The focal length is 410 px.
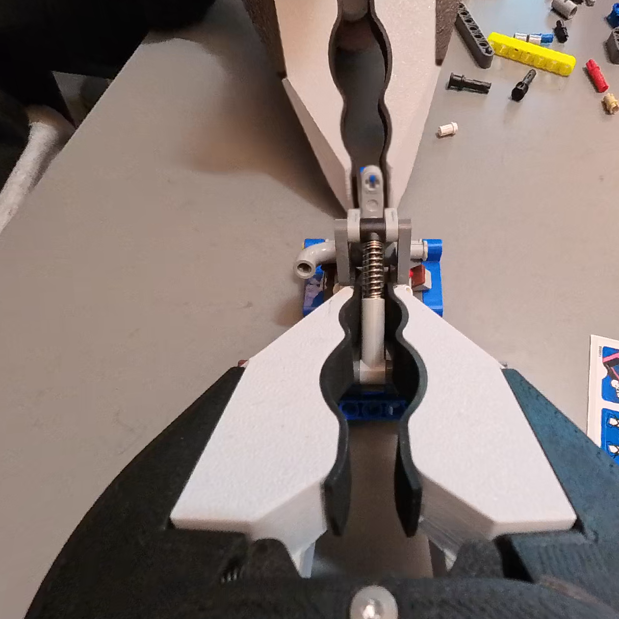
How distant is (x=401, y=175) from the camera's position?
0.184 m

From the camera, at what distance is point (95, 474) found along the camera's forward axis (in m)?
0.162

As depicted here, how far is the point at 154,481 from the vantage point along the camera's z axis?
2.88 inches

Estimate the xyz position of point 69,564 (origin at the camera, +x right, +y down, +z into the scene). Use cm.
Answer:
(-3.3, 3.6, 6.3)

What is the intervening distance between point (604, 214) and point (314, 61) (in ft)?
0.505

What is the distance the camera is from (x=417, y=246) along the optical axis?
147 mm

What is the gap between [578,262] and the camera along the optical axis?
0.577 ft

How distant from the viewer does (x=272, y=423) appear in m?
0.081

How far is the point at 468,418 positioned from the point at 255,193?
170 mm

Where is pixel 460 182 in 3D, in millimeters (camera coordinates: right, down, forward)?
(80, -66, 205)

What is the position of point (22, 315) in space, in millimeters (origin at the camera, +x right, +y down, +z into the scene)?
(-118, 3, 197)

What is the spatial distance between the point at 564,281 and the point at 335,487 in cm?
15.8

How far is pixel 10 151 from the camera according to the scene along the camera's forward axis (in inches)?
12.61

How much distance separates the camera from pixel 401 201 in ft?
0.670

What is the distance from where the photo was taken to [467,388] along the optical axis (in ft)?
0.274
